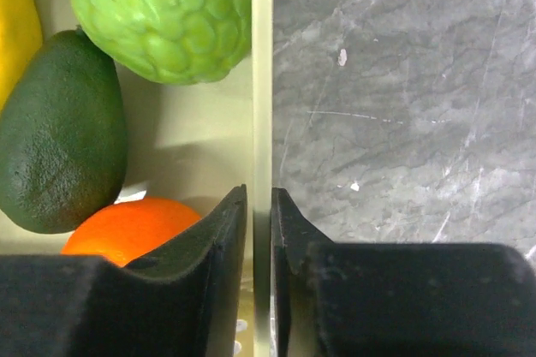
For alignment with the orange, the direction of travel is left.
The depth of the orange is 15.7 centimetres.
